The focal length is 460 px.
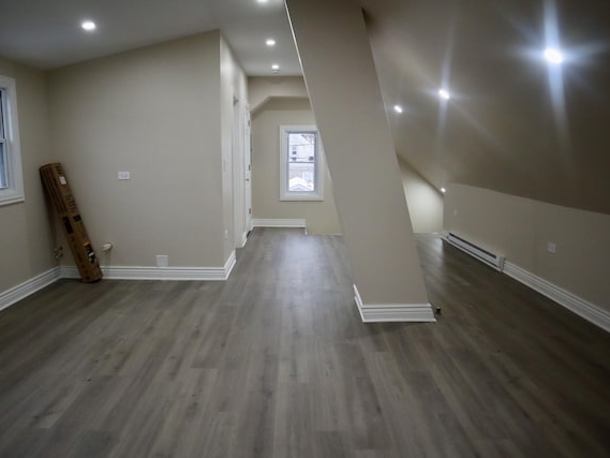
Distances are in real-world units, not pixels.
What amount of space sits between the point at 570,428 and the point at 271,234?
5.89m

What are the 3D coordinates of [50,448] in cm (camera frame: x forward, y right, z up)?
(219, -124, -107)

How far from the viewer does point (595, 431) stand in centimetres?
242

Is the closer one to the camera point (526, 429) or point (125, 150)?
point (526, 429)

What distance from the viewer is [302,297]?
4.51 m

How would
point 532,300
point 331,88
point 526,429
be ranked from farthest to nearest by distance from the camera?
point 532,300
point 331,88
point 526,429

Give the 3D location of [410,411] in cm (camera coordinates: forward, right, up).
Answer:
(259, 59, -102)

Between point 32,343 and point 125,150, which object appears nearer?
point 32,343

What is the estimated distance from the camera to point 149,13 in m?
3.81

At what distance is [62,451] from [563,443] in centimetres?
246

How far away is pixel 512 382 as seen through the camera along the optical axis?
2.92 metres

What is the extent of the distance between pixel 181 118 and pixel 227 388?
3.11 m

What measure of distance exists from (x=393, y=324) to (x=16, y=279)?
3.54 meters

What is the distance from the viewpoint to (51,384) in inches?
110

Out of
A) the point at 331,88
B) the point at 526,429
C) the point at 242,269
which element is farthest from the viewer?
the point at 242,269

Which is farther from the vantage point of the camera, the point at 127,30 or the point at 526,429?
the point at 127,30

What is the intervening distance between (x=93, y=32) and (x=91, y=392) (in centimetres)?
304

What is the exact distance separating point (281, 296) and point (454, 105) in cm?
244

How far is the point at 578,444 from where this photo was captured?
2309 millimetres

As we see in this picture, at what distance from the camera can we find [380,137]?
3638mm

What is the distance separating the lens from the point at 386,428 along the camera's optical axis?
2.42 meters

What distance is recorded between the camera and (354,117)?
142 inches

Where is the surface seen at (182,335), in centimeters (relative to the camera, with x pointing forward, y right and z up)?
(358, -96, -84)
